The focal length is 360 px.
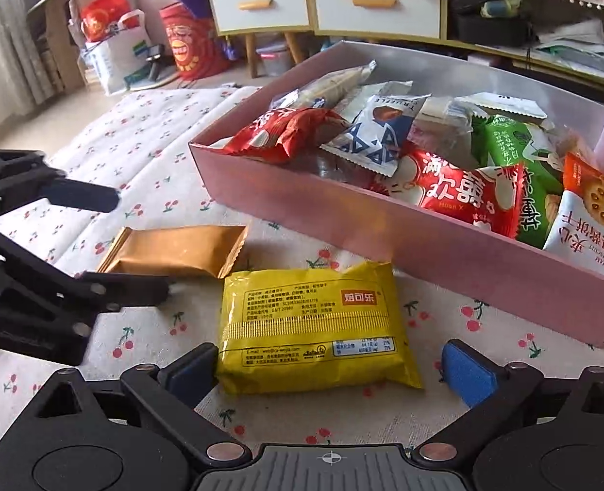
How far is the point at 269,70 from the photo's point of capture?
1186 mm

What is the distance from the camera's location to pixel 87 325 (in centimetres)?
12.6

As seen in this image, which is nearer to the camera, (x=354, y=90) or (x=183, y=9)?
(x=354, y=90)

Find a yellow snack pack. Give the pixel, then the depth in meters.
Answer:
(312, 322), 0.142 meters

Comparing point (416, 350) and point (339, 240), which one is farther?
point (339, 240)

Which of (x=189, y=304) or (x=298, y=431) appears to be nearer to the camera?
(x=298, y=431)

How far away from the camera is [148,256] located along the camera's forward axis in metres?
0.191

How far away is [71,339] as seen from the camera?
0.371ft

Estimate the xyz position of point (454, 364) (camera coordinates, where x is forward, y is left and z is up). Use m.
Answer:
(0.113, -0.052, -0.041)

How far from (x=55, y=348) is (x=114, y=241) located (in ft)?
0.394

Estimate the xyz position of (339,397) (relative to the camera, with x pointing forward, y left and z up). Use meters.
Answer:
(0.141, -0.015, -0.063)

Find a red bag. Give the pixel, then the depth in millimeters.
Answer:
(191, 45), 1244 millimeters

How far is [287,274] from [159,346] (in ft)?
0.247

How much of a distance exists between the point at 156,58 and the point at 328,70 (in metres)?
1.478

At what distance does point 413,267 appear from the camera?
0.558 ft

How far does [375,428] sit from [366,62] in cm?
29.5

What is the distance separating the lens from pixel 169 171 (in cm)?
27.6

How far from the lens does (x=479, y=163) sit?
19.5cm

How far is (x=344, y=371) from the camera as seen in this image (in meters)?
0.133

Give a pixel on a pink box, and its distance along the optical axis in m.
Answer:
(429, 254), 0.157 m
